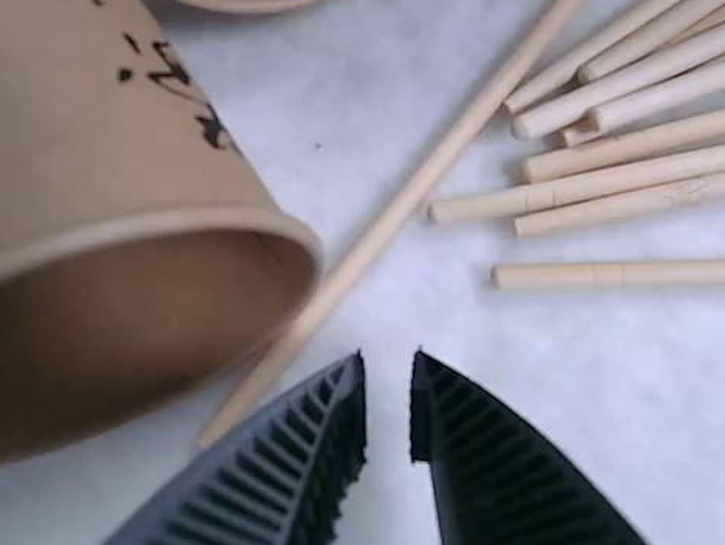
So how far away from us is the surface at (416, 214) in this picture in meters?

Roughly 0.145 m from the viewpoint.

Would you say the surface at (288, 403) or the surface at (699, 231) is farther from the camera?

Looks like the surface at (699, 231).

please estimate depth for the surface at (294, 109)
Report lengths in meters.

That's 0.151 m.

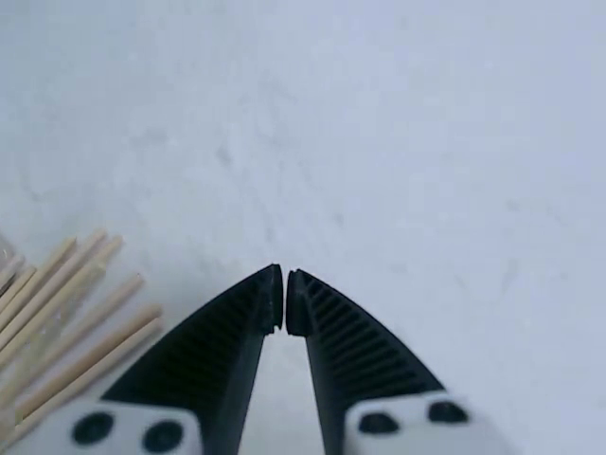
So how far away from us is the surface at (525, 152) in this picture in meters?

Roughly 0.209 m from the viewpoint.

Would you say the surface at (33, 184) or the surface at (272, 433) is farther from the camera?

Looks like the surface at (33, 184).

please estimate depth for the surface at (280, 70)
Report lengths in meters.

That's 0.231 m.

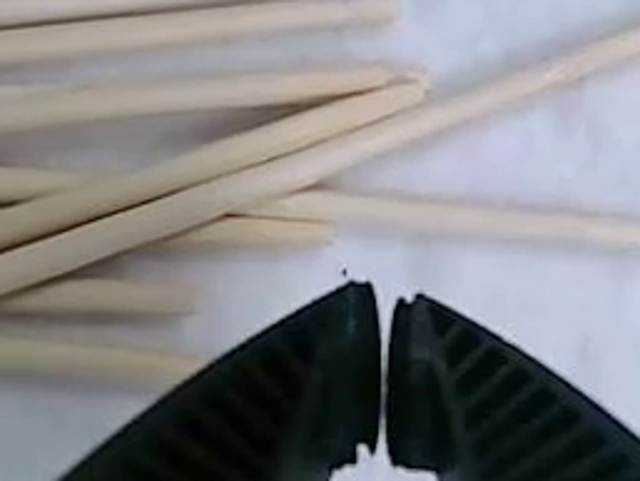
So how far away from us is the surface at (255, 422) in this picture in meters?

Roughly 0.111 m from the viewpoint.

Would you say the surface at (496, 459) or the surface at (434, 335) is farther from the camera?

Looks like the surface at (434, 335).

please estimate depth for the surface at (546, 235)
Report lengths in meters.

That's 0.182 m.

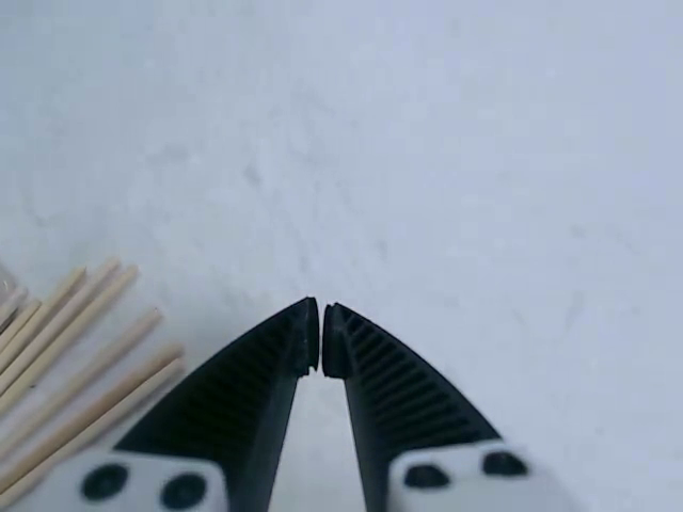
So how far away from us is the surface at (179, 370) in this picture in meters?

Roughly 0.209 m from the viewpoint.

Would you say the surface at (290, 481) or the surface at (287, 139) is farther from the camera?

Looks like the surface at (287, 139).

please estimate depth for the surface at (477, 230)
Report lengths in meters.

That's 0.209 m.

